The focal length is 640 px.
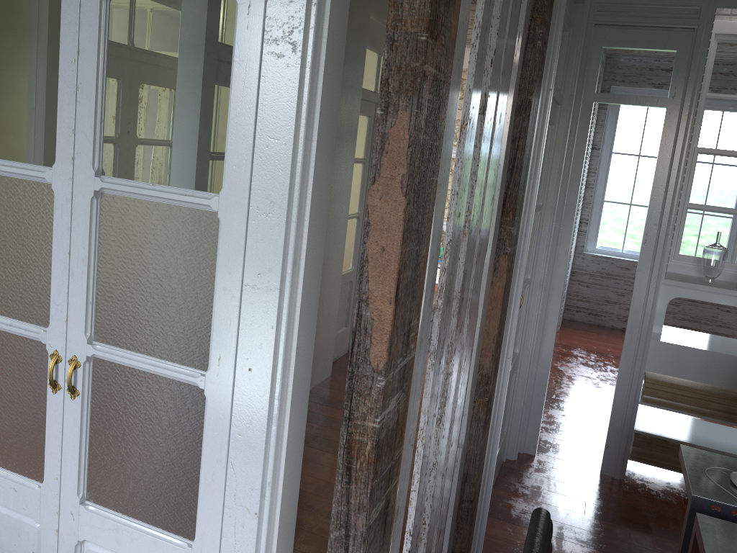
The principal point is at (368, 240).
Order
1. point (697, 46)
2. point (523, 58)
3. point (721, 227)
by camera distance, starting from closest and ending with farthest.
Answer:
1. point (523, 58)
2. point (697, 46)
3. point (721, 227)

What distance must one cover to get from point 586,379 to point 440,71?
4.90m

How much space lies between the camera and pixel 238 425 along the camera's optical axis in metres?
1.49

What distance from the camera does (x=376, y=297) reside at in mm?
1041

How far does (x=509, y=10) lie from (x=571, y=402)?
3757 millimetres

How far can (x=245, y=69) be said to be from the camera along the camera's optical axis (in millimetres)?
1394

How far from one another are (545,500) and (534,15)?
8.26 feet

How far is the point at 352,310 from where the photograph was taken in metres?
5.37

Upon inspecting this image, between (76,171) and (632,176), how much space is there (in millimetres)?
6685

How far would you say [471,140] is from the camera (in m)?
1.57

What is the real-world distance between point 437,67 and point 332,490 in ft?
8.95

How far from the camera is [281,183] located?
1.38 meters

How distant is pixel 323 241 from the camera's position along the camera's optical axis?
149cm

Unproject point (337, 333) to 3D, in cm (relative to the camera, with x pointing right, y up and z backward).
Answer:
(-25, -74, -513)

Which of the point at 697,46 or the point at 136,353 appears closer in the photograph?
the point at 136,353

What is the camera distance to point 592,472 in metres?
3.77

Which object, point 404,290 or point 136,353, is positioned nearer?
point 404,290

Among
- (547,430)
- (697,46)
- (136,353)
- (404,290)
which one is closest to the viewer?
(404,290)

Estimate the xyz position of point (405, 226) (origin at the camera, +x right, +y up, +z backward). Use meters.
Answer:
(0.06, 0.02, -1.02)

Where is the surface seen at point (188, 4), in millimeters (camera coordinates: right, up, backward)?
(-410, 536, -1447)

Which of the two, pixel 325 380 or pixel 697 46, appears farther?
pixel 325 380

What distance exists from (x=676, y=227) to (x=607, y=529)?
1755mm

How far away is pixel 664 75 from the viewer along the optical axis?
3.47 metres
